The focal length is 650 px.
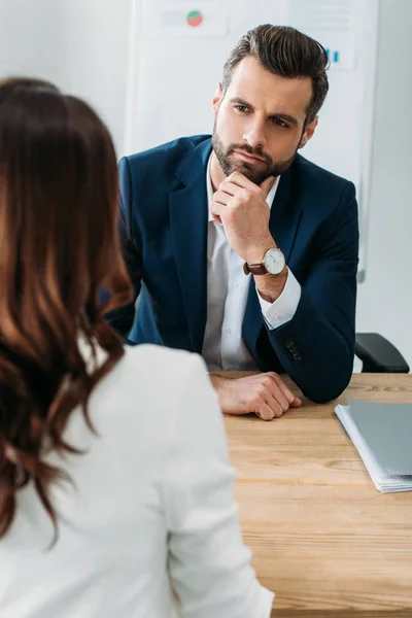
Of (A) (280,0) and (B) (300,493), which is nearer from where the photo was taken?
(B) (300,493)

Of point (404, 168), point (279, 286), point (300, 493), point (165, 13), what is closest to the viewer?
point (300, 493)

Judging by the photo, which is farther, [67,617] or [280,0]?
[280,0]

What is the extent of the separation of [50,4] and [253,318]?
4.99 feet

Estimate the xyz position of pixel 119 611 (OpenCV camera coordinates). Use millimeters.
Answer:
(-86, 301, 651)

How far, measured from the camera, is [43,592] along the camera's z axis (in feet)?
2.05

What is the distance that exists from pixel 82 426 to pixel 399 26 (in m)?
2.35

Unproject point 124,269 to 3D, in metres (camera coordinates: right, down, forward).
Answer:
(-0.08, -0.04, 0.68)

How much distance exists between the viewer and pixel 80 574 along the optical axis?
2.03 ft

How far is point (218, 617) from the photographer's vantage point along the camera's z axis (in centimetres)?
70

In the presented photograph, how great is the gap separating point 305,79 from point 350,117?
0.79m

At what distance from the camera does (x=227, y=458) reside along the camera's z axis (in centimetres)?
68

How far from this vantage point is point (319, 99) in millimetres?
1578

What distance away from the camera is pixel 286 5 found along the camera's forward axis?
2.12m

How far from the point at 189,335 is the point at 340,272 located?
390mm

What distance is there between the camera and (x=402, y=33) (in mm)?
2465

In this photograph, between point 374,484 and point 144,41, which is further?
point 144,41

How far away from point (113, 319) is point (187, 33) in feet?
3.53

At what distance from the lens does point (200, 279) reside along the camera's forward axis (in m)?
1.55

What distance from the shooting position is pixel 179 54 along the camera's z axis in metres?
2.13

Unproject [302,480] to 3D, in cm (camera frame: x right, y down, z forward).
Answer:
(15, 28, 105)

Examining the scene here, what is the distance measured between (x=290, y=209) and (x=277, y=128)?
0.19m

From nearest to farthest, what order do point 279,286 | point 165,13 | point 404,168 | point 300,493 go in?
point 300,493 → point 279,286 → point 165,13 → point 404,168
